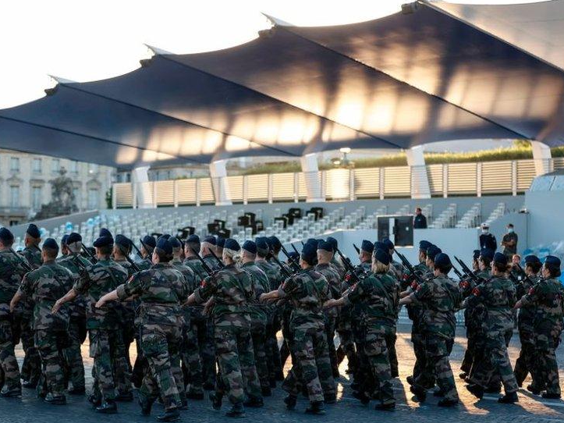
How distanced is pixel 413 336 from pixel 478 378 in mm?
941

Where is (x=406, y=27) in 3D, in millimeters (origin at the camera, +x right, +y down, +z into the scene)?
(2760, -4065, 23522)

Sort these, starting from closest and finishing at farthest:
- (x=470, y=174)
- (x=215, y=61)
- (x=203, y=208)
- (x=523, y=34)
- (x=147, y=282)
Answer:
1. (x=147, y=282)
2. (x=523, y=34)
3. (x=215, y=61)
4. (x=470, y=174)
5. (x=203, y=208)

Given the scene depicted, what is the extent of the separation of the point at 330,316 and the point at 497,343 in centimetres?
199

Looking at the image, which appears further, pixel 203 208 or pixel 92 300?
pixel 203 208

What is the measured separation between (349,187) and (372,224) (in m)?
4.54

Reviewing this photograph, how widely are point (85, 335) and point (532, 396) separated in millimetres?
5417

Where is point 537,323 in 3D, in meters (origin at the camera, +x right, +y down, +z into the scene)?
(3.06, 1.34, 12.79)

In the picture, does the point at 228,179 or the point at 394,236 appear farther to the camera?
the point at 228,179

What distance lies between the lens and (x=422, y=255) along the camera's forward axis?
594 inches

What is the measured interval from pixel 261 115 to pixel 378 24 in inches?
477

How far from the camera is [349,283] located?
13.0 metres

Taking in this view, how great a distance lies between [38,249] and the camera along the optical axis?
12.9m

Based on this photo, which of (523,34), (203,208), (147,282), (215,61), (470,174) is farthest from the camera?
(203,208)

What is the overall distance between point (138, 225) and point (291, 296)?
34.3 metres

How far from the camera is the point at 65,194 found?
67.3 m

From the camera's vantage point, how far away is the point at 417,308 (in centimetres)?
1242

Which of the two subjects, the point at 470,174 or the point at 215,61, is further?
the point at 470,174

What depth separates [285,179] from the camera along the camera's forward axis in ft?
142

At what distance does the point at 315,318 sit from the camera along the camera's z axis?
37.4ft

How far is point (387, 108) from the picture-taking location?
108 feet

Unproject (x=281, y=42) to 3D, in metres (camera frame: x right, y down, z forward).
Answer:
(-0.02, -4.15, 26.01)

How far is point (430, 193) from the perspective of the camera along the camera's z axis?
3822cm
